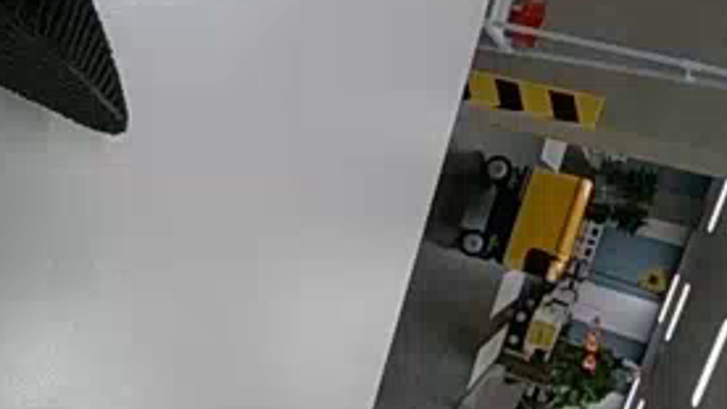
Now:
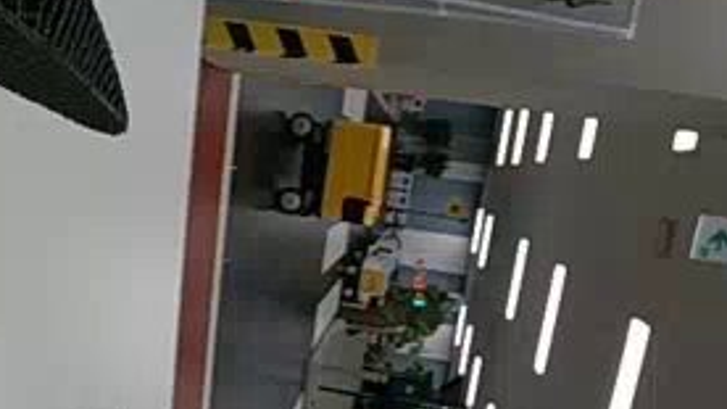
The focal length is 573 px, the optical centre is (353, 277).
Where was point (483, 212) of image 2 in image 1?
[679, 279]
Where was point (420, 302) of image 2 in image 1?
[590, 364]
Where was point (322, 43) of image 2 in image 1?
[542, 98]
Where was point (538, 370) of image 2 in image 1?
out of view
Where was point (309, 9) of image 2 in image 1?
[534, 63]
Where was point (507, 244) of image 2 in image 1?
[704, 320]
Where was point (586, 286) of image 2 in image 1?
out of view
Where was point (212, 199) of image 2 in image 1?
hidden
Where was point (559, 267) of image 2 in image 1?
out of view
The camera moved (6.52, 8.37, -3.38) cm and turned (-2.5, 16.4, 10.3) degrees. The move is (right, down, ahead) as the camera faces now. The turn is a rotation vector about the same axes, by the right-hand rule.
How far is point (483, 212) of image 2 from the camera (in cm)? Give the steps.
Match in image 1: (679, 279)
Lens distortion: small
Without the rotation = (679, 279) rotated by (2.5, -16.4, -10.3) degrees = (483, 217)
Parallax in y = 217 - 212 = 5 px, too small to triangulate
Depth by eye ≈ 1133.9 cm
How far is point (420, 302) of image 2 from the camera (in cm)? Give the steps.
Match in image 1: (590, 364)
Lens distortion: small
Without the rotation = (590, 364) rotated by (2.5, -16.4, -10.3) degrees = (423, 307)
Parallax in y = 307 - 302 = 5 px, too small to triangulate
Depth by eye ≈ 958.9 cm
